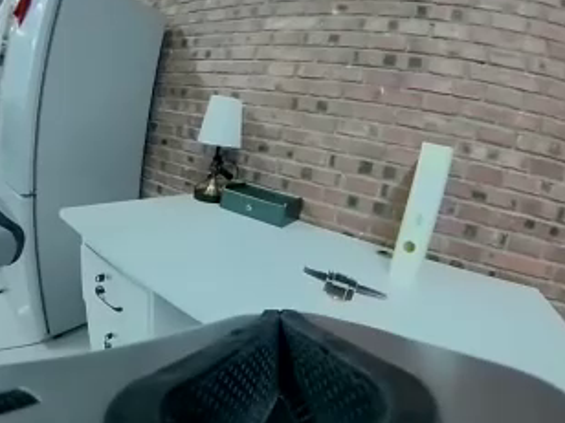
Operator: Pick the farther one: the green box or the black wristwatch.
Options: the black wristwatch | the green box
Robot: the green box
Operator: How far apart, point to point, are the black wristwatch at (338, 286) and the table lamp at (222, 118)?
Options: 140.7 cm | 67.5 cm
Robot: 67.5 cm
